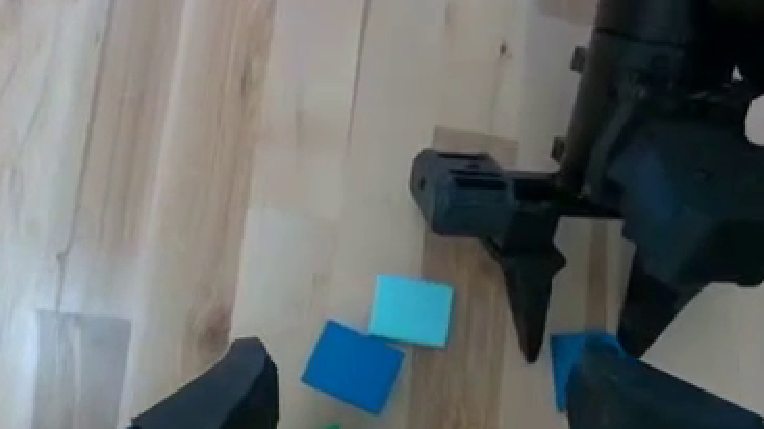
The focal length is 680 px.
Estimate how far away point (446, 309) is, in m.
0.313
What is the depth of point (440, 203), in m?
0.270
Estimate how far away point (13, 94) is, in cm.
30.6
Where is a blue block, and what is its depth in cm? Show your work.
Pixel: (354, 363)
Endpoints: (313, 350), (393, 384)
Size in pixels = √((393 − 313)² + (384 − 350)²) = 87 px
Real size ≈ 3.9 cm
Depth = focal length × real size / size in pixels = 680 × 3.9 / 87 = 30.5 cm
